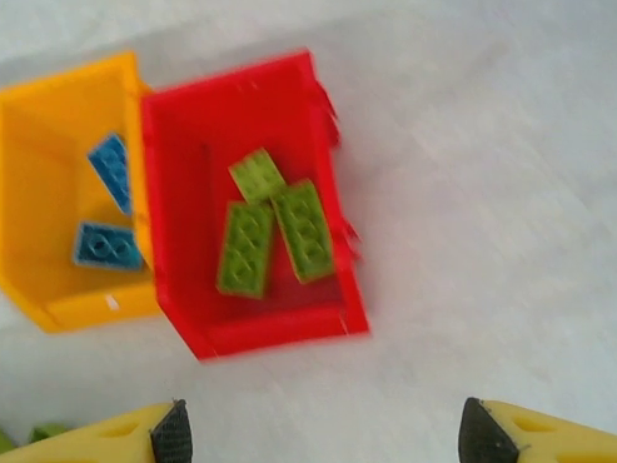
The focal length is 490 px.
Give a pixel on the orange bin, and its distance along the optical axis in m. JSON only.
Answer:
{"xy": [48, 190], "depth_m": 0.383}

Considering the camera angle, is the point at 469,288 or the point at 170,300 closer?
the point at 170,300

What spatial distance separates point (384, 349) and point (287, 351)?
0.070 m

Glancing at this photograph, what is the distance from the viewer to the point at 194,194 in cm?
35.8

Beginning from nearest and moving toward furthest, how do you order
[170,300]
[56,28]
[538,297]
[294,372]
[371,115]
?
[170,300] → [538,297] → [294,372] → [371,115] → [56,28]

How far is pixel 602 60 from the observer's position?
1.119 feet

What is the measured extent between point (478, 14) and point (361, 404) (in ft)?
0.981

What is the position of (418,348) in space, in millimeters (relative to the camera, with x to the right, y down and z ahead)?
(75, 80, 331)

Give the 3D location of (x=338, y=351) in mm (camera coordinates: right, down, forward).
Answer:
(21, 84, 343)

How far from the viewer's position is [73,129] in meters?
0.398

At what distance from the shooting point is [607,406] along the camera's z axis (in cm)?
29.7

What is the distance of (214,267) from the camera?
362mm

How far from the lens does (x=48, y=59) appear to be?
460 millimetres

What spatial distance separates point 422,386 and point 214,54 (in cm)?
31.1

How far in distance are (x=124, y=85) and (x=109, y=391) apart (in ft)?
0.749

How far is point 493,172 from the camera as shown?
343 mm

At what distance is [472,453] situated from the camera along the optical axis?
86 millimetres

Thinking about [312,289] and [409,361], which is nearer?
[409,361]
